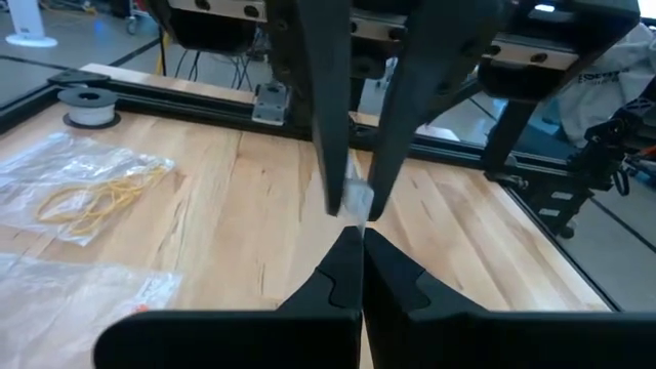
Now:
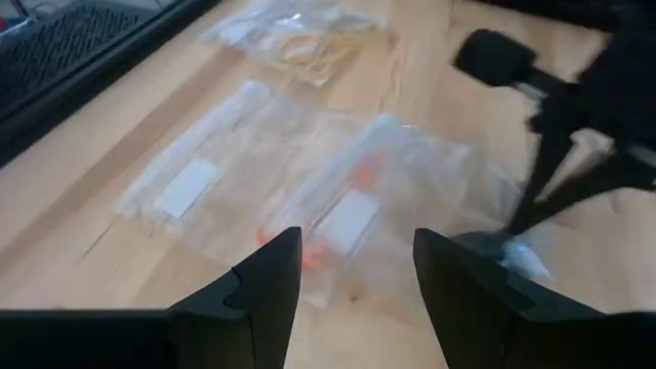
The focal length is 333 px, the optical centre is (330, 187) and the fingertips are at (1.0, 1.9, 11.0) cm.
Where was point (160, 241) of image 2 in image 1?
out of view
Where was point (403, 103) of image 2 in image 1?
[184, 242]
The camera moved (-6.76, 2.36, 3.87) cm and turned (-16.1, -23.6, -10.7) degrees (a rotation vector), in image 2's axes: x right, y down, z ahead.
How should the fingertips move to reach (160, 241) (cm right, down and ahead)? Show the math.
Match in image 1: out of view, so can't triangulate
Depth by eye ~ 20.5 cm
Right of the camera = (x - centre x) * depth / focal length = (160 - 330) * 20.5 / 333 = -10.5 cm
Down from the camera = (y - centre y) * depth / focal length = (241 - 187) * 20.5 / 333 = 3.3 cm
Offset = (right, down, depth) - fingertips = (-10.5, 3.3, 20.5) - (1.0, 1.9, 11.0) = (-11.5, 1.4, 9.5) cm
Would the fingertips close on that exact spot? no
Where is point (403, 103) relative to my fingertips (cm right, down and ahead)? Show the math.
Match in image 1: (184, 242)
Lens distortion: small
With the camera's turn undone = (184, 242) rotated by (16.1, 23.6, 10.7) degrees = (331, 133)
Parallax in x = 331 - 403 = -72 px
Pixels from centre = 331 - 330 = 1 px
Depth = (focal length * move right - pixels from centre * move ahead) / parallax = (333 * (-6.76) - 1 * 3.87) / (-72) = (-2251.08 - 3.87) / (-72) = -2254.95 / (-72) = 31.3 cm
Right of the camera = (x - centre x) * depth / focal length = (403 - 330) * 31.3 / 333 = 6.9 cm
Down from the camera = (y - centre y) * depth / focal length = (103 - 187) * 31.3 / 333 = -7.9 cm
Offset = (right, down, depth) - fingertips = (6.9, -7.9, 31.3) - (1.0, 1.9, 11.0) = (5.9, -9.8, 20.3) cm
Would the fingertips close on that exact spot? no
